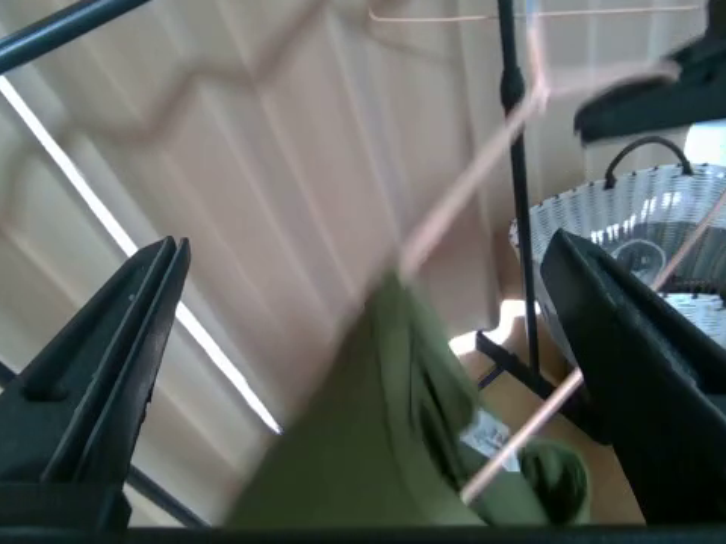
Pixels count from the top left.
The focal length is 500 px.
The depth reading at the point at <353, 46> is 72.8 cm.
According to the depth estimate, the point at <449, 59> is 82.6 cm from the camera.
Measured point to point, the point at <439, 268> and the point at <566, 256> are 85.3 cm apart.
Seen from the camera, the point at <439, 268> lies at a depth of 104.1 cm.
